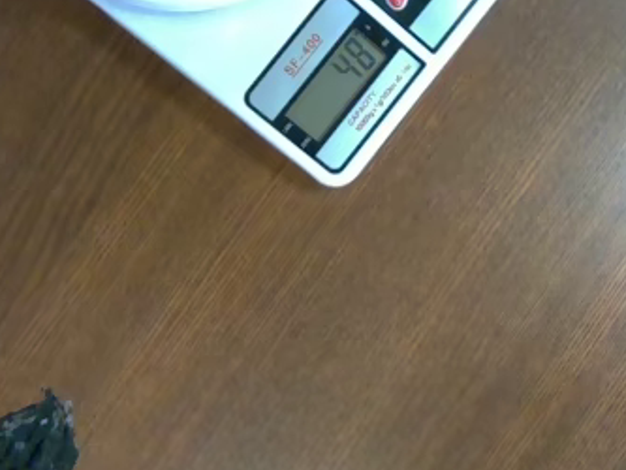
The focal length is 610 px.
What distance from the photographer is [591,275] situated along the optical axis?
0.296 meters

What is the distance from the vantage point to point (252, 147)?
0.985 feet

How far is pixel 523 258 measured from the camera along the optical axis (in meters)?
0.297

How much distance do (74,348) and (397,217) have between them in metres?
0.168

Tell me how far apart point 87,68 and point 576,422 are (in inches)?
11.69

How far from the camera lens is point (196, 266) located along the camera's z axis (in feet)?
0.989

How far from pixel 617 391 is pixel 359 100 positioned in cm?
19.4

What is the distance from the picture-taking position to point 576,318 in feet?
0.972

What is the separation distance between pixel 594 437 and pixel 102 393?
0.801 feet

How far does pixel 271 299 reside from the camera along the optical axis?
0.301 m

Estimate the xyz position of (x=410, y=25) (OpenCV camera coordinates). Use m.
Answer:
(0.046, -0.098, 0.281)

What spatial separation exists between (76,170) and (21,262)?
0.051 m

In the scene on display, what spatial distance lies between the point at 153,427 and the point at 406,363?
12.7cm

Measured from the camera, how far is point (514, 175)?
0.297 meters

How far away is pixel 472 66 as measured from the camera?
29.7 centimetres

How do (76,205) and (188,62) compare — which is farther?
(76,205)

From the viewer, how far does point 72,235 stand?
0.995ft

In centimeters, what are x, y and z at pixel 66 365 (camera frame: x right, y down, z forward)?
(-11.7, 6.3, 30.4)

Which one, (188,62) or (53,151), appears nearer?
(188,62)

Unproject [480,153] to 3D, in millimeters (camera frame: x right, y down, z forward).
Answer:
(83, -41, 297)
